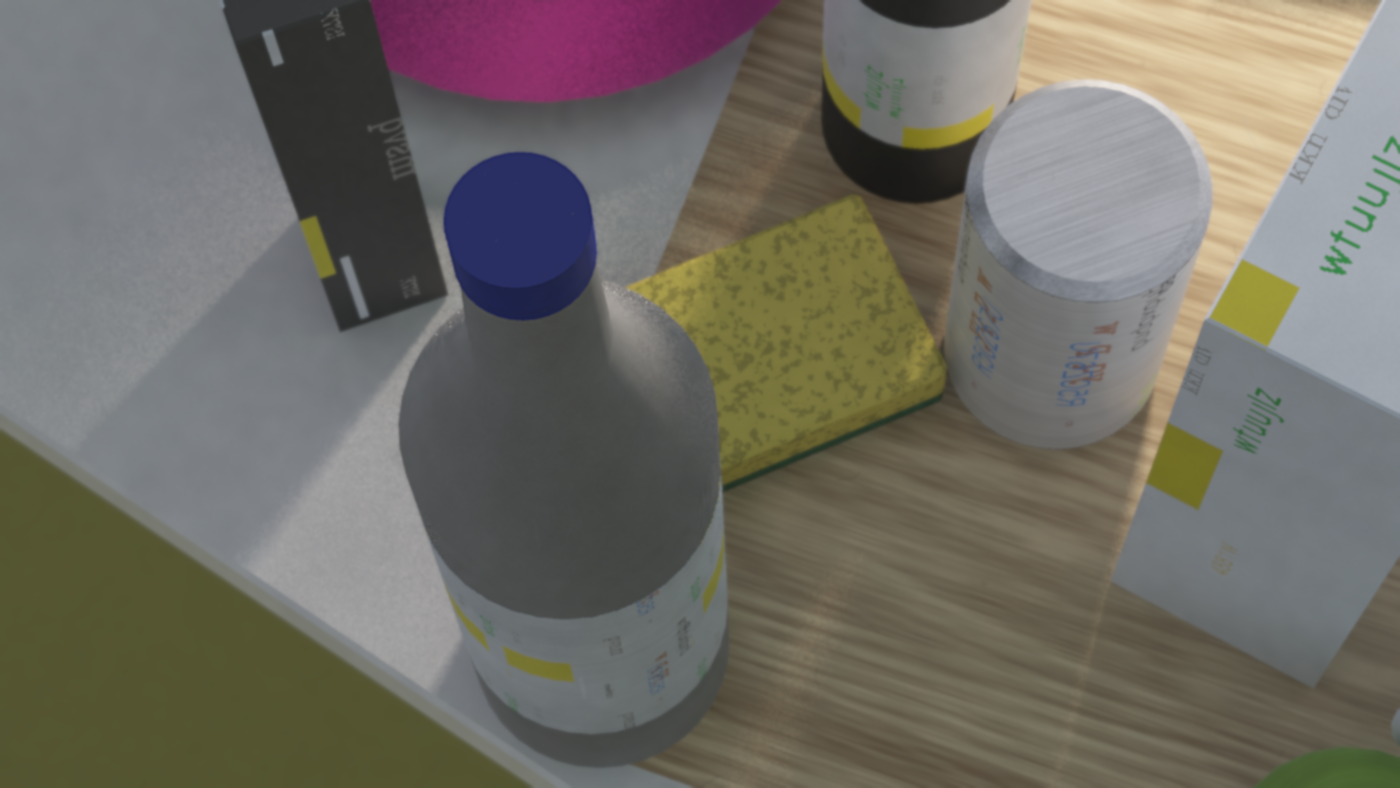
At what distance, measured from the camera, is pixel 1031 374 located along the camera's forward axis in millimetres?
822

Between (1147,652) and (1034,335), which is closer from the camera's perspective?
(1034,335)

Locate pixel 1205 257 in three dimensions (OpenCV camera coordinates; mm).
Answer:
(157, -42, 899)

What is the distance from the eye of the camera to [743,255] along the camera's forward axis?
87.7cm

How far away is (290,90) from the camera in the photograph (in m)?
0.751

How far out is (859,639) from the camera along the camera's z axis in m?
0.857

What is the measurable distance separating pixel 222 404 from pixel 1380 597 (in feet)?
1.165

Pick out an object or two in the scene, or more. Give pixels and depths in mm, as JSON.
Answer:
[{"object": "sponge", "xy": [802, 337], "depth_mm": 866}]

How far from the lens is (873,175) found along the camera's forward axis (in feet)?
2.942

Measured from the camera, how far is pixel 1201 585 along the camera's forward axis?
823 mm

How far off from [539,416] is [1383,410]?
19.5 cm

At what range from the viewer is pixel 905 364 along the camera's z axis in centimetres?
86.2

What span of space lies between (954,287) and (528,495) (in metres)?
0.221

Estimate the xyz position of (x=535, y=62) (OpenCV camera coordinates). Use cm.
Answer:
(-5.2, -10.5, 91.4)

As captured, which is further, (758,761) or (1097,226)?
(758,761)

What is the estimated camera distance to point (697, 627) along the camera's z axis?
0.766m

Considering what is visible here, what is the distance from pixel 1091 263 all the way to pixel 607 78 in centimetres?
20.4

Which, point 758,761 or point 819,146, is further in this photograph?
point 819,146
